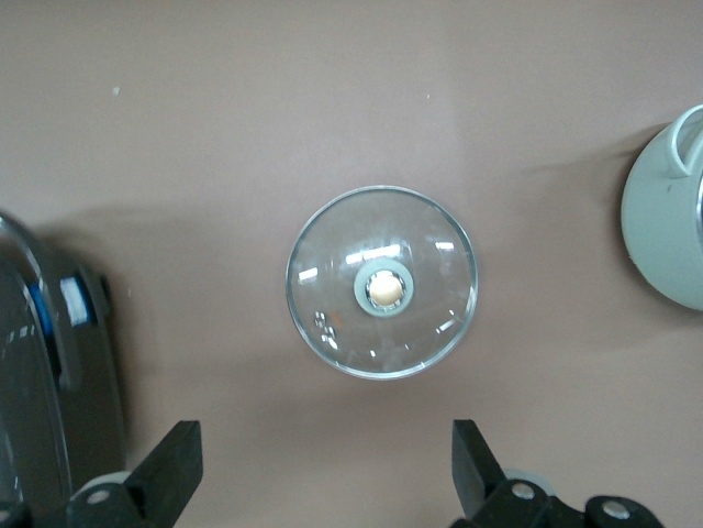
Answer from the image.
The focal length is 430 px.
**Give me the width of the lid at <381, 277>, please. Report lengths in inches. Roughly is fine.**
9in.

**Depth to the lid at <381, 277>, please. Report lengths in inches. Roughly is fine.**
20in.

